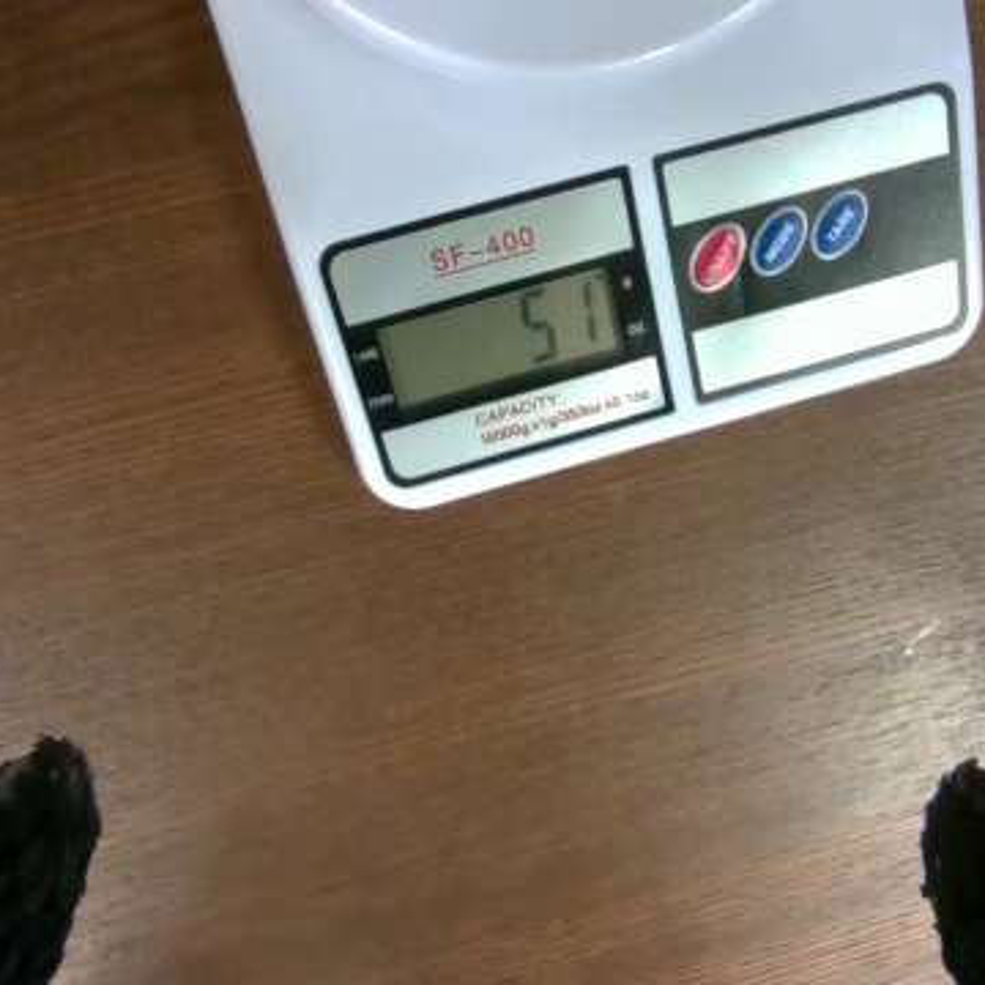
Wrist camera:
> Right or left: which way to slide the gripper toward the white digital scale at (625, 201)?
right
> Robot, how far forward along the gripper's axis is the white digital scale from your fingertips? Answer in metres.
~0.128 m
